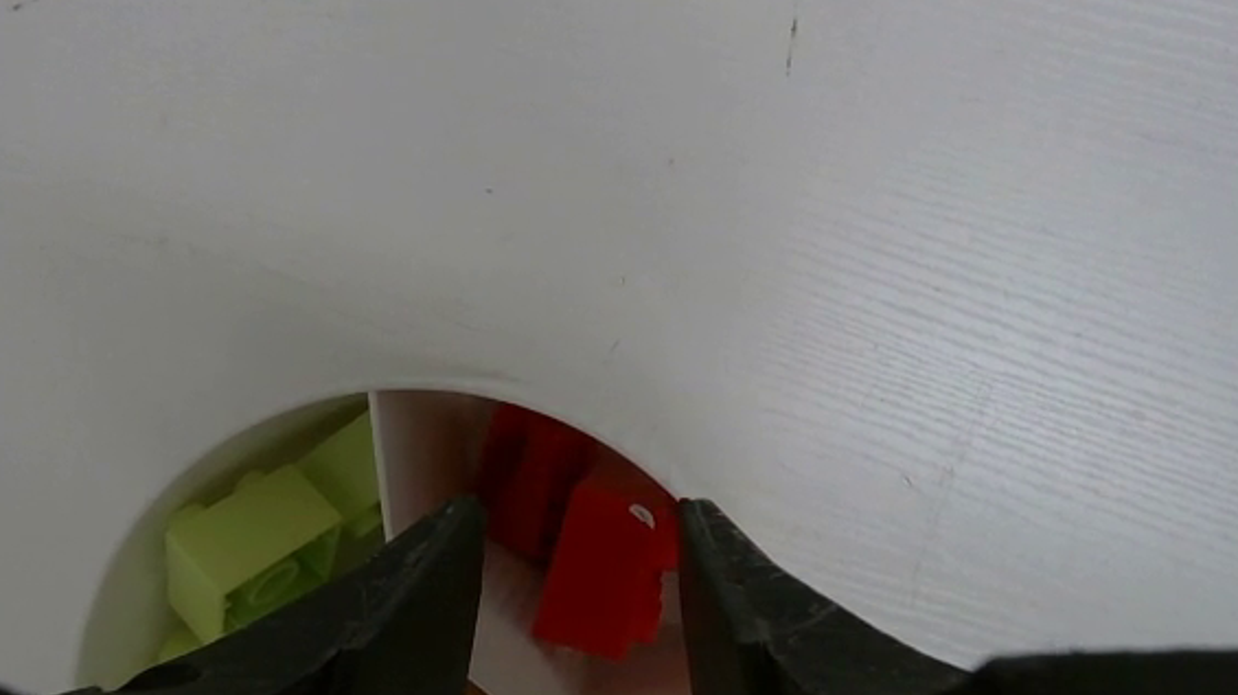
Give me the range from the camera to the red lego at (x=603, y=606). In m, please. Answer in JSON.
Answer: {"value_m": 0.17}
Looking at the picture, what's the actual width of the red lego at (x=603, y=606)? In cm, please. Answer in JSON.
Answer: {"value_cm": 2}
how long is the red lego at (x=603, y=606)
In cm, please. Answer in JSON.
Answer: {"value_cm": 4}
